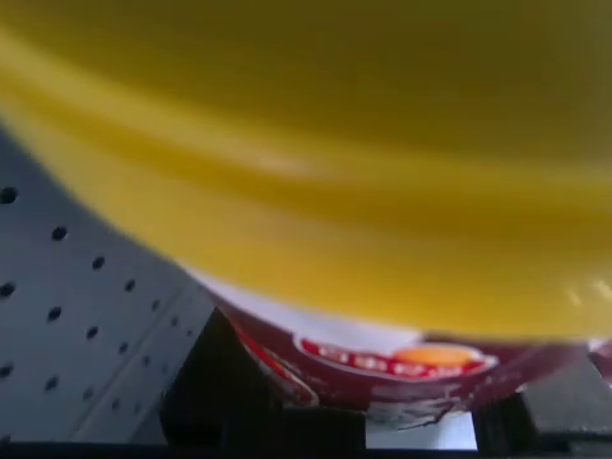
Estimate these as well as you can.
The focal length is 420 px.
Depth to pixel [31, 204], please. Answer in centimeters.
Roughly 14.1 cm
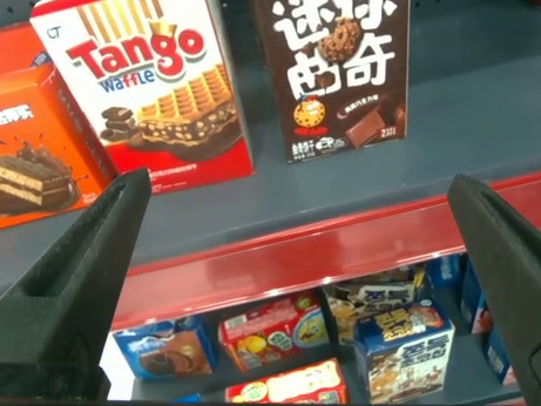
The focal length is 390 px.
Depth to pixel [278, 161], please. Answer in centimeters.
Roughly 28.2 cm
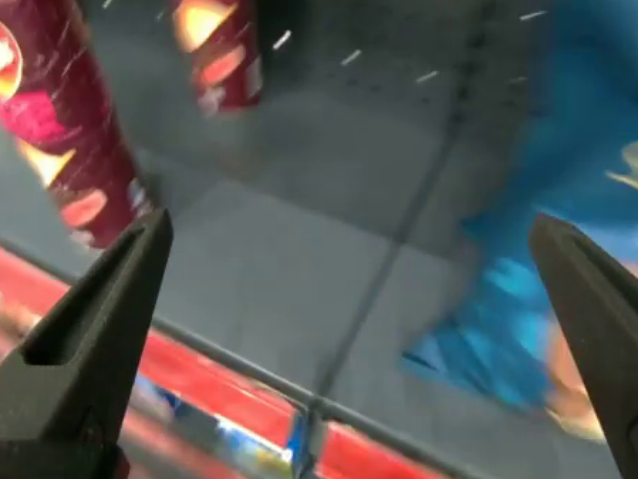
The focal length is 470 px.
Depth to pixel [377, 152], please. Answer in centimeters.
Roughly 39.9 cm
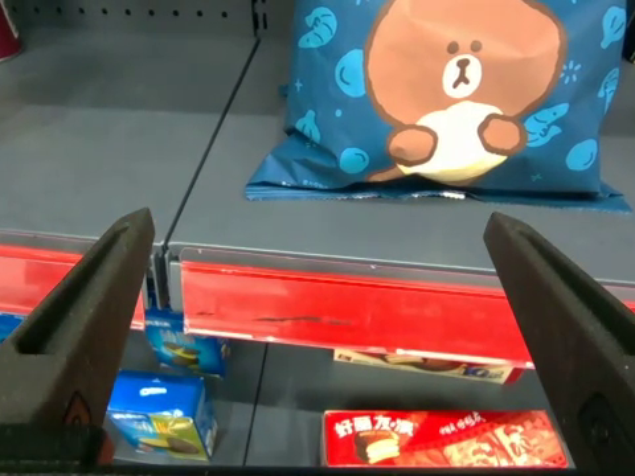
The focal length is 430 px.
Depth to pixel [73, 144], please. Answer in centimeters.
Roughly 28.1 cm
